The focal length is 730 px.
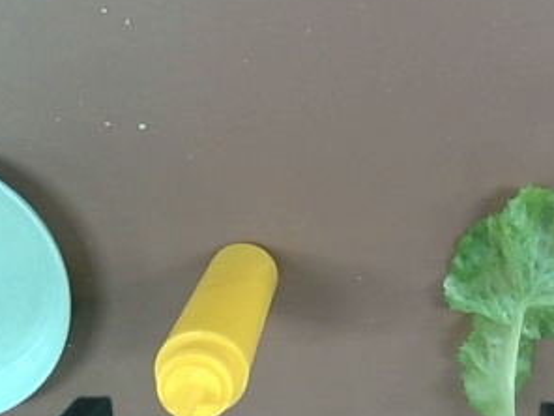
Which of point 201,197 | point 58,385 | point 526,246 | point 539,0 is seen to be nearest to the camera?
point 539,0

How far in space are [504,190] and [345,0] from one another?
16.2cm

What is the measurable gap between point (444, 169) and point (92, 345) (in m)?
0.280

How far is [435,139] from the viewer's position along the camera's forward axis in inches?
18.26

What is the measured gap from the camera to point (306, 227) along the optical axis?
1.626 feet

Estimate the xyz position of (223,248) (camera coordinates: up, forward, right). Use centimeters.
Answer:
(-2.7, 50.8, -3.5)

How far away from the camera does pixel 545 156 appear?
0.457 m

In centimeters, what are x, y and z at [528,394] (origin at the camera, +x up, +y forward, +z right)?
(-13.5, 51.4, 18.2)

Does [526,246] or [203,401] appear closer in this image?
[203,401]

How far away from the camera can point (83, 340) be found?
1.792 feet

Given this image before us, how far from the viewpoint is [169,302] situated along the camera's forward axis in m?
0.527

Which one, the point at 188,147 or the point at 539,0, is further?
the point at 188,147

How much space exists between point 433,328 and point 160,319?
19.2 centimetres

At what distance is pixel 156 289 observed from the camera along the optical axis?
20.68 inches

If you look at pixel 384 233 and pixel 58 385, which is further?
pixel 58 385

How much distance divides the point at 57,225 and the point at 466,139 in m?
0.284

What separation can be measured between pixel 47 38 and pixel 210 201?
0.147m

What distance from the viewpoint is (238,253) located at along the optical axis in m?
0.485

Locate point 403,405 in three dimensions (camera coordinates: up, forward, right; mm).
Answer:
(-143, 529, 92)

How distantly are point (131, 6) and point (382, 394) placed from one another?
317 millimetres

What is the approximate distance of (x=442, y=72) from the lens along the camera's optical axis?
0.449 metres

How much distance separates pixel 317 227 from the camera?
0.495 m

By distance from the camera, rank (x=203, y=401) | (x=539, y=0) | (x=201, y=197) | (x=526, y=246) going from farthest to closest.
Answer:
1. (x=201, y=197)
2. (x=526, y=246)
3. (x=539, y=0)
4. (x=203, y=401)
